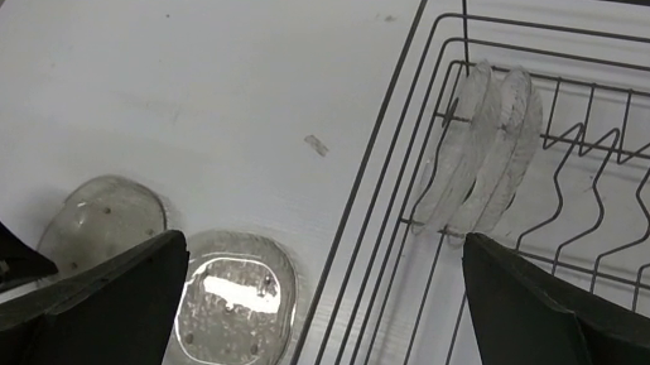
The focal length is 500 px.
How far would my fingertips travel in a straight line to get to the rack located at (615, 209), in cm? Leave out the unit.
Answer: 35.8
